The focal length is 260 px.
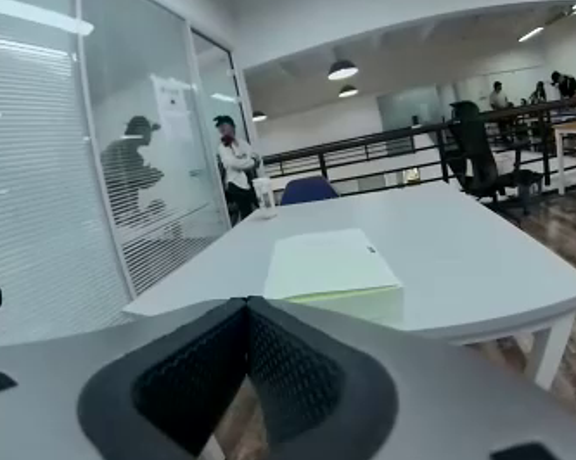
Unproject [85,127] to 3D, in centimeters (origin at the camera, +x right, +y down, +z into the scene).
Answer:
(-90.6, -43.0, 89.8)

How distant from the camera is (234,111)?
2494mm

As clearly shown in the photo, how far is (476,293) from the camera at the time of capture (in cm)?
44.8

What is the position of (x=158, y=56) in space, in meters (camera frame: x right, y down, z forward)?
(-0.824, -1.103, 1.305)

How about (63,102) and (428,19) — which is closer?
(63,102)

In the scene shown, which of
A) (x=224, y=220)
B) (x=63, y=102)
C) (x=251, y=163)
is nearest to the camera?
(x=63, y=102)

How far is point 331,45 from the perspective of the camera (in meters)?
2.389

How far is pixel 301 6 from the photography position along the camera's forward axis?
2.216 meters

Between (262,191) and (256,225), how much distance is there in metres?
0.158

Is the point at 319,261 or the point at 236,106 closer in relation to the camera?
the point at 319,261

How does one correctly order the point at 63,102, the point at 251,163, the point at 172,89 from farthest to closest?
the point at 251,163 > the point at 172,89 > the point at 63,102

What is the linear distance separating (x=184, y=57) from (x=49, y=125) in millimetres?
1235

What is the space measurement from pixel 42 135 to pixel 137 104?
0.604 meters

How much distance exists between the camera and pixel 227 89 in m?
2.344

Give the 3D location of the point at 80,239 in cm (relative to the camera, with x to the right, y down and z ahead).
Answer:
(-87.7, 8.1, 93.0)

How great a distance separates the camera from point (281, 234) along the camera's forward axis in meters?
1.013

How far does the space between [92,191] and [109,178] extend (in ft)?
0.380

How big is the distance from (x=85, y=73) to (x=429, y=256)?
150.1 centimetres

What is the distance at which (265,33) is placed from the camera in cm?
238.8

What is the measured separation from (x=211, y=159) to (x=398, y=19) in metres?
2.366

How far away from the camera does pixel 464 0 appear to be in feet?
6.063

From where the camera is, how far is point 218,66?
217.4 centimetres

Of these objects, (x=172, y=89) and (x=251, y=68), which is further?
(x=251, y=68)
